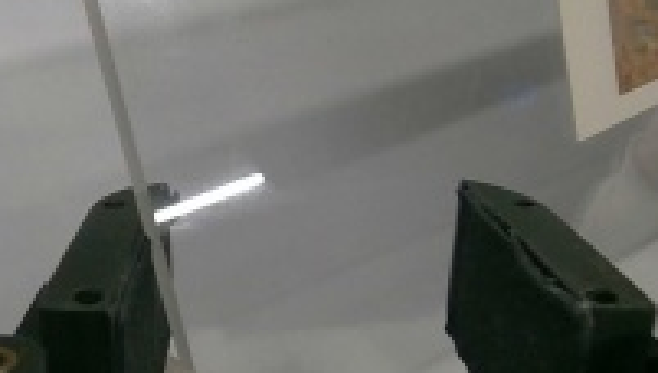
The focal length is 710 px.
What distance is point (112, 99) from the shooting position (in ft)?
0.61

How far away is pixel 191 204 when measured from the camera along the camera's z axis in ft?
0.59

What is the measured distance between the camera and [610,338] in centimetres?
7.5

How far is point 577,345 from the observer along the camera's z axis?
0.247ft

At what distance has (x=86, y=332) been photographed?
70 millimetres

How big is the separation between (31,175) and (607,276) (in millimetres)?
138

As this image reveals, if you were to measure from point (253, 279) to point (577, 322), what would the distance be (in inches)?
4.35

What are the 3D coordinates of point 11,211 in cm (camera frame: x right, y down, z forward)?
(-7.6, 0.6, 16.2)

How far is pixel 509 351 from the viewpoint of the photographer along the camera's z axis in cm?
9.0

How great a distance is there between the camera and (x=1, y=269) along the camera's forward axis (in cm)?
15.3

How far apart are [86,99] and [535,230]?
5.40 inches

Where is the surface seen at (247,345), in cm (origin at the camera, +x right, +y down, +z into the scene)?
(-2.0, 3.8, 16.7)

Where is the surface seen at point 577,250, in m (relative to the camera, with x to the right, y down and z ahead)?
(0.029, 0.008, 0.087)

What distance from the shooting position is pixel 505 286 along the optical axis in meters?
0.09

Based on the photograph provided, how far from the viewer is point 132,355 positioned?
7.6 cm
